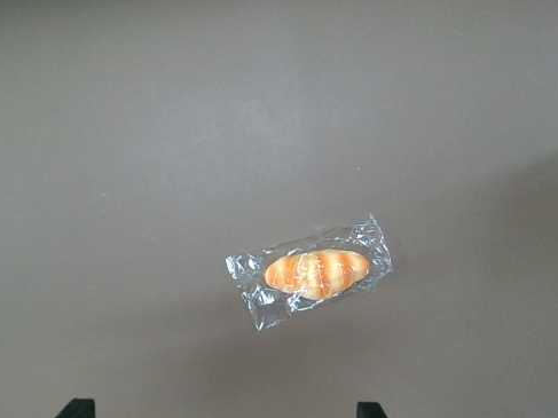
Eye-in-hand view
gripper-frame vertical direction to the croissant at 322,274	down
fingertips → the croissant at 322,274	16 inches
